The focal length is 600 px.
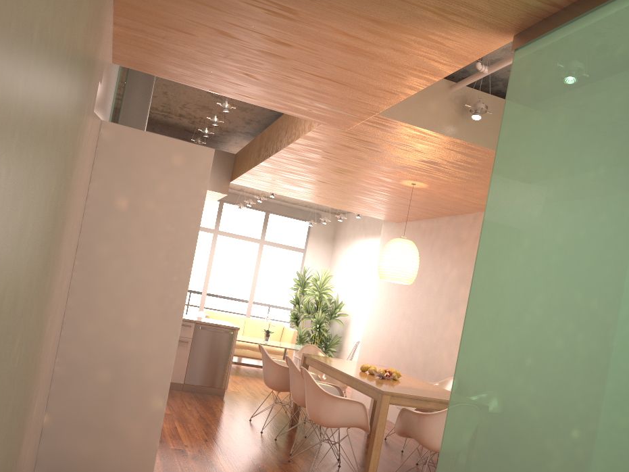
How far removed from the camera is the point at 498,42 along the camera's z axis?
102 inches

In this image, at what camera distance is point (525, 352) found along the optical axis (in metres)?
2.00

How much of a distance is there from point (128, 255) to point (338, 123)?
164 centimetres

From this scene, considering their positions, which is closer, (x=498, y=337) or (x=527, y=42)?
(x=498, y=337)

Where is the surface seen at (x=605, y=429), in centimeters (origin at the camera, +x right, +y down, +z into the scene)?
(81, 54, 163)

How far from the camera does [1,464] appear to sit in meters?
1.71

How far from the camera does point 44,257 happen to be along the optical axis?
6.20 ft

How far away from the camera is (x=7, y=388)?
1549 millimetres

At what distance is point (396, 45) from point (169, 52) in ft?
4.35

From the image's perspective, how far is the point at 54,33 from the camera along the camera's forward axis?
1271 millimetres

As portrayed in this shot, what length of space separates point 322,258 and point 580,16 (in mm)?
11317

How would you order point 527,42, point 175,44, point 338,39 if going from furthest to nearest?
point 175,44
point 338,39
point 527,42

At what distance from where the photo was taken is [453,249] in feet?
24.4

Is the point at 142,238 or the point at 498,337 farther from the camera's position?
the point at 142,238

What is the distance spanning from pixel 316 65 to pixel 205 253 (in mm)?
9692

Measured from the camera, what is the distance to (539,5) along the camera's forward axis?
226 cm

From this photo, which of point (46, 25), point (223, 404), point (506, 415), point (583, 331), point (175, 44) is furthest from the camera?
point (223, 404)

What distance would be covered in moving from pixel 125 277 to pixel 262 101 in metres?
1.43

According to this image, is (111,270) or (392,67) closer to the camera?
(392,67)

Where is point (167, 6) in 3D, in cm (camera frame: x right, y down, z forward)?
(-67, -104, 282)

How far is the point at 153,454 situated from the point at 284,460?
1.60 meters

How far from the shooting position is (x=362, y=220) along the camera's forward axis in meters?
12.2

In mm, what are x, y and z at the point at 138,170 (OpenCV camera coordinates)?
(-1116, -416, 3816)
